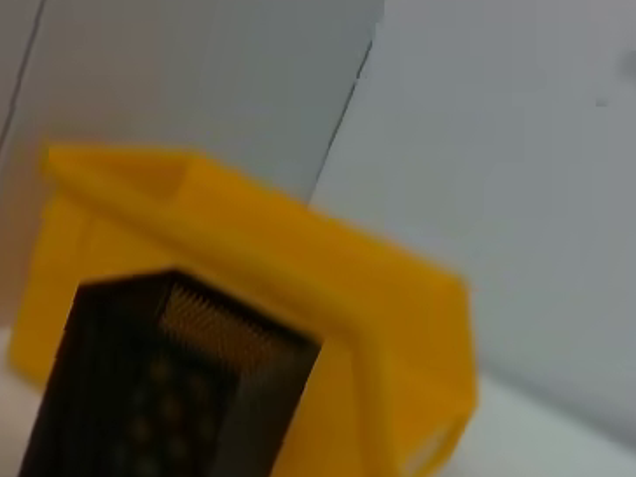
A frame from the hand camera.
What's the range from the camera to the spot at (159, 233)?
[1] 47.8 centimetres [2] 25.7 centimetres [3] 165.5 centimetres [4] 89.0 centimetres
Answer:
[1] 47.8 centimetres
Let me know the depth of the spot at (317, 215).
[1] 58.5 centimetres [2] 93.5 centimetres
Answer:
[1] 58.5 centimetres
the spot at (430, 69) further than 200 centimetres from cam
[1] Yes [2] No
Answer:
[2] No
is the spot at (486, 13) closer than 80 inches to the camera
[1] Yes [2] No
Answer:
[1] Yes
